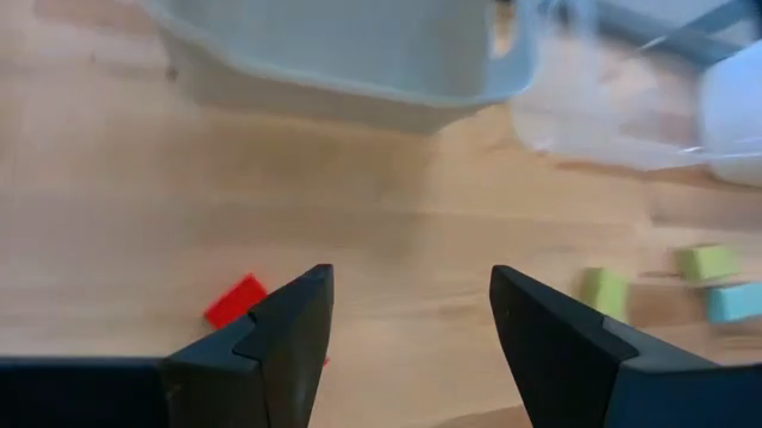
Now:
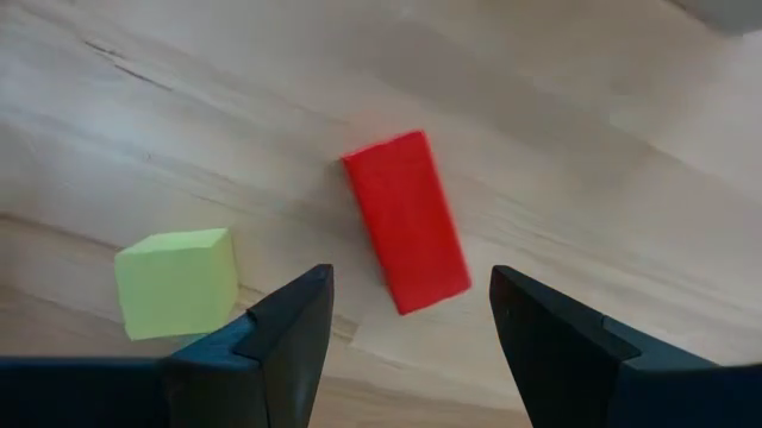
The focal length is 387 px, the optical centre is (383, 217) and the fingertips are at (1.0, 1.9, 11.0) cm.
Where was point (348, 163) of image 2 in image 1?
[207, 317]
